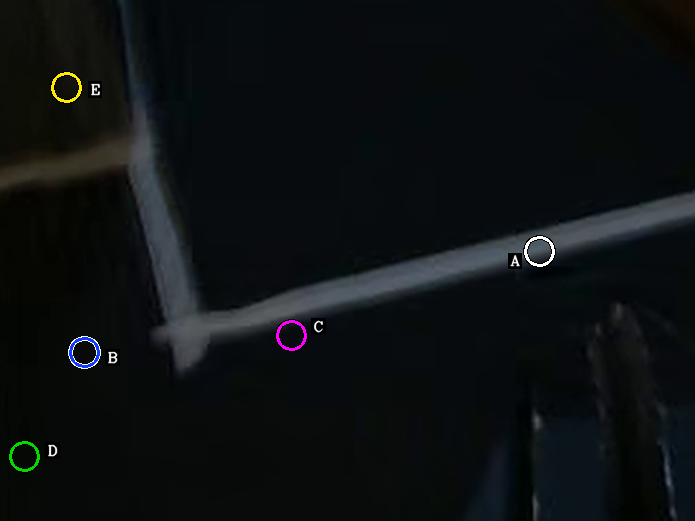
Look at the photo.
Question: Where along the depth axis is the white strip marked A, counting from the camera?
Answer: 105.6 cm

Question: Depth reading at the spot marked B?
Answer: 102.5 cm

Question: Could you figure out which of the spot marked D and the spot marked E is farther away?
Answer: the spot marked E

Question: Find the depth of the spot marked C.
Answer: 101.4 cm

